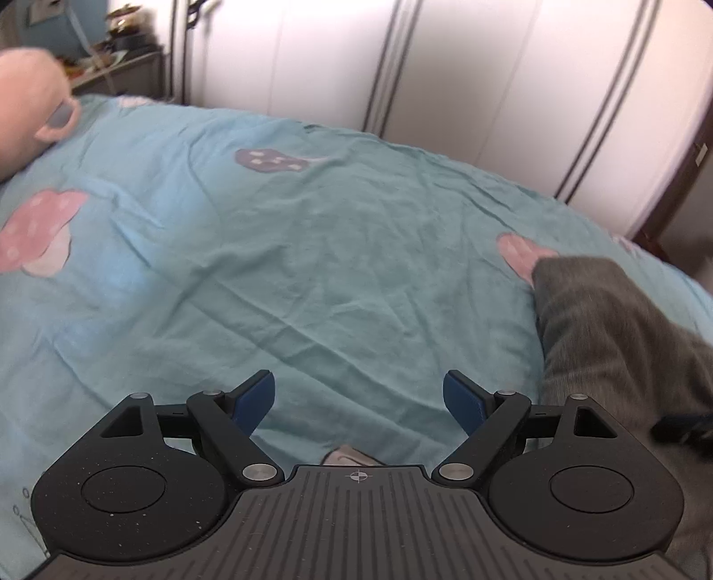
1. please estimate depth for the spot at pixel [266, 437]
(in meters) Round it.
0.18 meters
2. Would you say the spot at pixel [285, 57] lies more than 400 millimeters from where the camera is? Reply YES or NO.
YES
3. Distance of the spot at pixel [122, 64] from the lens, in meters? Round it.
0.74 meters
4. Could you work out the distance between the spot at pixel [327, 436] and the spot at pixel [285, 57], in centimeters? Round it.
130 centimeters
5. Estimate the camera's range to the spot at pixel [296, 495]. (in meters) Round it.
0.05 meters
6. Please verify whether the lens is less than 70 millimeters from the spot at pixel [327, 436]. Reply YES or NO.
NO
